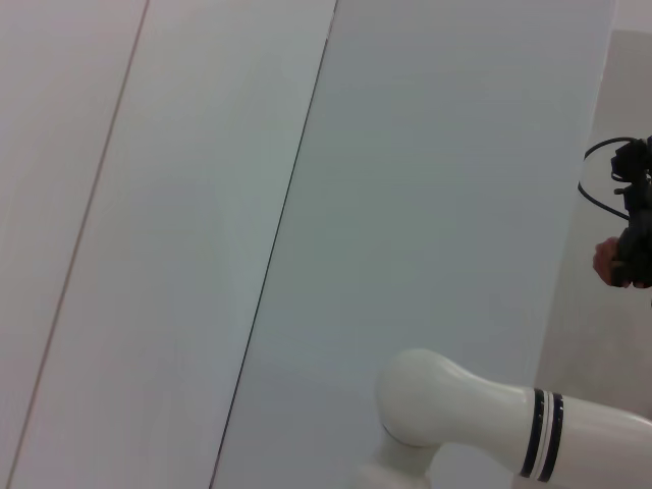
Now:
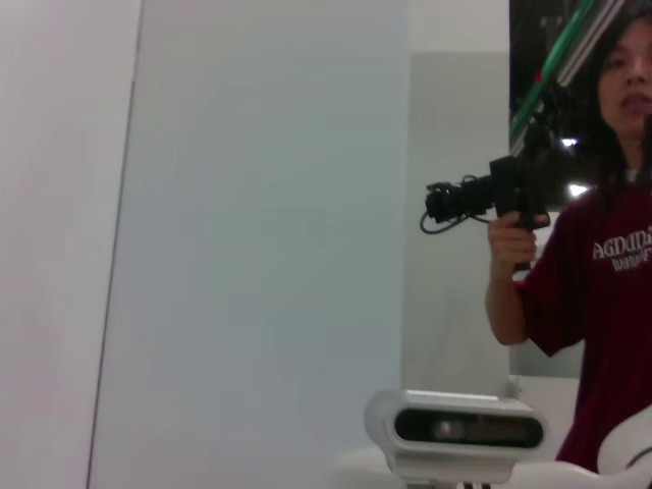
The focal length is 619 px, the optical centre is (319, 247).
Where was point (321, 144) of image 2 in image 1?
[496, 121]
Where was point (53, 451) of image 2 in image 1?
[209, 361]
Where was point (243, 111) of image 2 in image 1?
[424, 80]
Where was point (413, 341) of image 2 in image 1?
[561, 335]
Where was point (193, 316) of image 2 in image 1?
[343, 268]
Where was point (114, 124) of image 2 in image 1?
[302, 81]
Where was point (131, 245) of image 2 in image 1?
[300, 194]
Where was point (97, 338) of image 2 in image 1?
[258, 272]
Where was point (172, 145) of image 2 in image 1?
[351, 106]
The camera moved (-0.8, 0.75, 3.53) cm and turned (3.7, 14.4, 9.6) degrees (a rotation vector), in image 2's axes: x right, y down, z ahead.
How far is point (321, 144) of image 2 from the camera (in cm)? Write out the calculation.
In image 1: (496, 121)
Lens distortion: small
Corrected for the turn = (496, 121) rotated by (-3.7, -14.4, -9.6) degrees = (317, 152)
Parallax in y = 152 - 144 = 8 px, too small to triangulate
Depth ≈ 82.2 cm
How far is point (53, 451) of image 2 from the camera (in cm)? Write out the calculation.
In image 1: (209, 361)
Lens distortion: small
Corrected for the turn = (209, 361) rotated by (-3.7, -14.4, -9.6) degrees = (62, 446)
Parallax in x = 62 - 53 = 9 px, too small to triangulate
Depth ≈ 68.7 cm
